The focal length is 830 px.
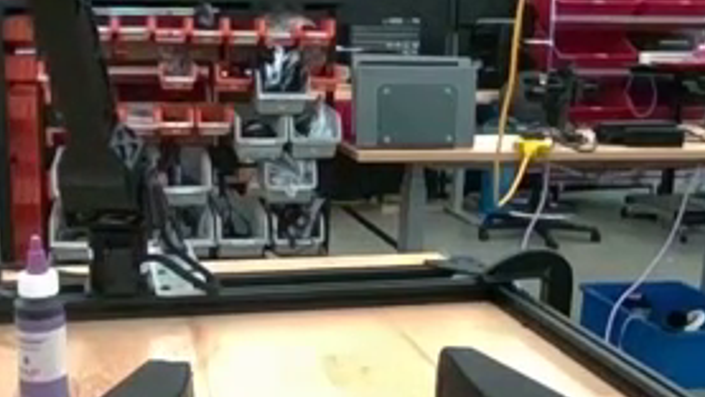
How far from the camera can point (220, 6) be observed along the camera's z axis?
7.655 feet

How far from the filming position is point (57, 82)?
63.2cm

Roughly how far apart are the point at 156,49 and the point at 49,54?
1.780 metres

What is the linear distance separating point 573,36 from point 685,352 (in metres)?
1.289

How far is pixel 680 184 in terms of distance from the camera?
4.420 metres

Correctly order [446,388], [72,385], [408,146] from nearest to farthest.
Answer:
[446,388] < [72,385] < [408,146]

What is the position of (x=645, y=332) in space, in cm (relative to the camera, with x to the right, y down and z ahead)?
(80.1, 37.6, 240.3)

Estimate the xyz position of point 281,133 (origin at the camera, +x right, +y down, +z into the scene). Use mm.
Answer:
(-208, -180, 2318)

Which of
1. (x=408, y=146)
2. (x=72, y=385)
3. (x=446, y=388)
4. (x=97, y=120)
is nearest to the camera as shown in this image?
(x=446, y=388)

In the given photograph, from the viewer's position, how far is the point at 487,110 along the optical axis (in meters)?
2.780

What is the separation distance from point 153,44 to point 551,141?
1.191m

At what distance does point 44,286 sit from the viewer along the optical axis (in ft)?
1.727

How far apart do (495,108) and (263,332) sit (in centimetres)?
219.1

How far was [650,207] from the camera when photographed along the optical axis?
4.381 m

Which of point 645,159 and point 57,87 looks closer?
point 57,87

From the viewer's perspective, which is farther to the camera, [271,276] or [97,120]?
[271,276]

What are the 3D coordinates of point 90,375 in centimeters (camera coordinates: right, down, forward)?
(-19.9, 13.4, 59.7)

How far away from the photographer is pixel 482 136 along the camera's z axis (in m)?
2.587

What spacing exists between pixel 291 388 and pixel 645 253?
330.2cm

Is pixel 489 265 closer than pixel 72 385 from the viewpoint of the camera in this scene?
No

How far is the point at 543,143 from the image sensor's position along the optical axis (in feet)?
8.024

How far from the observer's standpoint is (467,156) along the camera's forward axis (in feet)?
7.623

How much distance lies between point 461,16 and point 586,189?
123.5 centimetres
